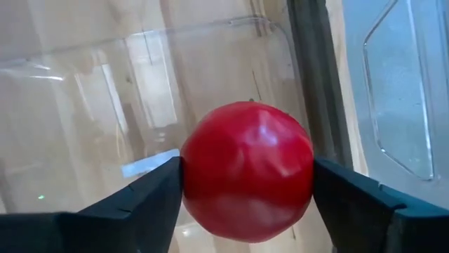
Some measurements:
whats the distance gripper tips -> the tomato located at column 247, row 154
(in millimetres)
20mm
